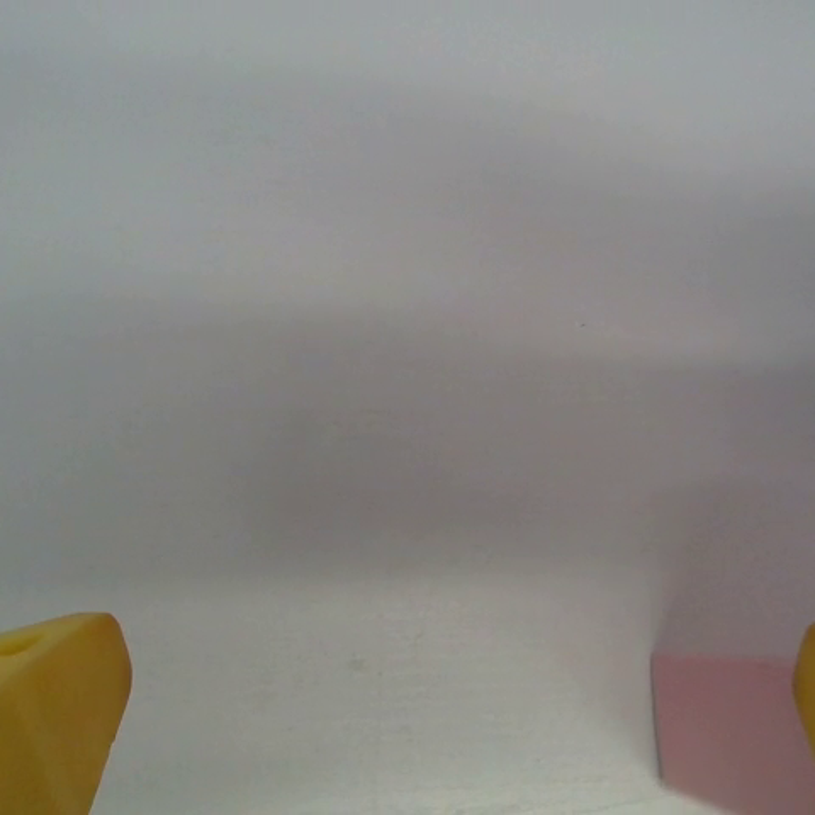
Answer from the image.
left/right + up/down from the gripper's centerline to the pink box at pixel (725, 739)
3.5 inches to the right / 5.2 inches down
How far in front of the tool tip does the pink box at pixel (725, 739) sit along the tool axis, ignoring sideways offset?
3.5 inches
